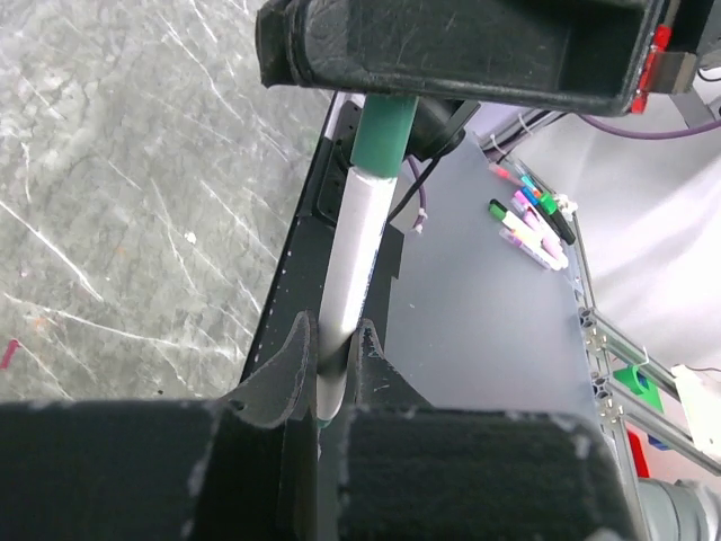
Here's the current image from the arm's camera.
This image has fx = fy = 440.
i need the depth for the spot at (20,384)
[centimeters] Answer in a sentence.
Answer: The camera sees the spot at (20,384) at a depth of 23.6 centimeters.
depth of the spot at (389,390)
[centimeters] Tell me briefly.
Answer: The spot at (389,390) is at a depth of 8.4 centimeters.
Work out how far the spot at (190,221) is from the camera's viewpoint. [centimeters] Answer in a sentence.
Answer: The estimated depth of the spot at (190,221) from the camera is 34.5 centimeters.
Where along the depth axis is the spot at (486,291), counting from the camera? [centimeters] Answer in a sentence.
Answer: From the lens, the spot at (486,291) is about 56.6 centimeters away.
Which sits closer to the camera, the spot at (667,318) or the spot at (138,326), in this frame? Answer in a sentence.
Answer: Out of the spot at (667,318) and the spot at (138,326), closest to the camera is the spot at (138,326).
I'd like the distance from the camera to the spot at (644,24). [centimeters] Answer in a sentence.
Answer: The spot at (644,24) appears at a camera distance of 9.5 centimeters.
